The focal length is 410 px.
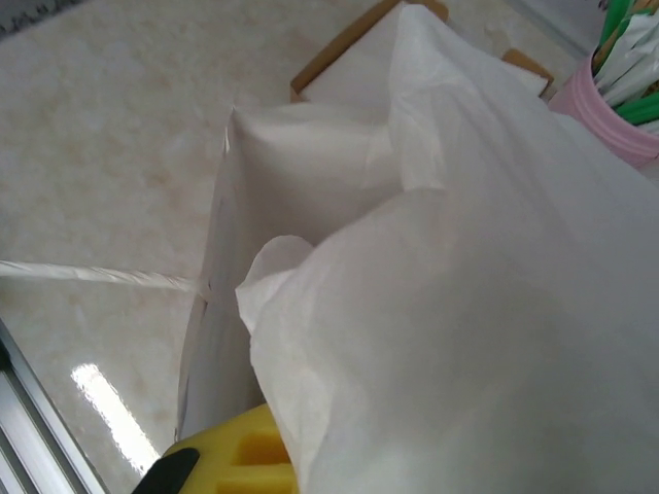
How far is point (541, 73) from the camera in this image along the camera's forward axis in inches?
17.06

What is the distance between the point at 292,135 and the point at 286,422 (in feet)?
0.406

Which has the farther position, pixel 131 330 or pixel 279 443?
pixel 131 330

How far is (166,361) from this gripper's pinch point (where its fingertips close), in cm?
32.0

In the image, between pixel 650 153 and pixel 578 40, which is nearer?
pixel 650 153

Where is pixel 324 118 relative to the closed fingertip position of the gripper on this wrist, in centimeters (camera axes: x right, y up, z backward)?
(-0.3, 8.8, -6.9)

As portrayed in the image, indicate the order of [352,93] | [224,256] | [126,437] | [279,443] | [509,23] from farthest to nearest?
[509,23]
[352,93]
[126,437]
[224,256]
[279,443]

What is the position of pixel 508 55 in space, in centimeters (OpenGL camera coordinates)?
(20.2, 22.2, -45.4)

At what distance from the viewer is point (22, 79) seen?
18.10 inches

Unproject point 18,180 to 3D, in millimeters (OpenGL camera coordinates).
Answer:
(-326, 74, -419)

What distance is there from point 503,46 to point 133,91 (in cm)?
46.2

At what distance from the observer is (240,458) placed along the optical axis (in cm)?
6.6

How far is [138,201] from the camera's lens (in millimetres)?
419

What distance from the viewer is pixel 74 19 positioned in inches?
19.45

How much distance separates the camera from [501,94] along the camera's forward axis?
0.093 m

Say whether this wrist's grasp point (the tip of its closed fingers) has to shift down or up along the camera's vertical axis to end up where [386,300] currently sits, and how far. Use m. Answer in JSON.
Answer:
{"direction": "up", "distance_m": 0.028}

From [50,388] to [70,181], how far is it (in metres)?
0.208

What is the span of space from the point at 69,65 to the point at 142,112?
0.373 feet

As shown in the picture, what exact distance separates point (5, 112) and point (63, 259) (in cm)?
19.6

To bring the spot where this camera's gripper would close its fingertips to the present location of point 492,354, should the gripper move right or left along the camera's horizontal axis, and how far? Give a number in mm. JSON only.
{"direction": "right", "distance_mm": 24}

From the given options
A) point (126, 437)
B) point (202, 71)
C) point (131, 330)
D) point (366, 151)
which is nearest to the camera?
point (366, 151)

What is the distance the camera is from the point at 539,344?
2.45 inches

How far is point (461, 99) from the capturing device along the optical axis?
9.1cm

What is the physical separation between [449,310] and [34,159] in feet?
1.660

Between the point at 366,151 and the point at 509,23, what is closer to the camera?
the point at 366,151

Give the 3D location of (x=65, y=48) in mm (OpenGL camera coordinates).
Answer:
(-316, 242, -478)

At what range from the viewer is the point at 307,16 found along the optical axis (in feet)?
1.697
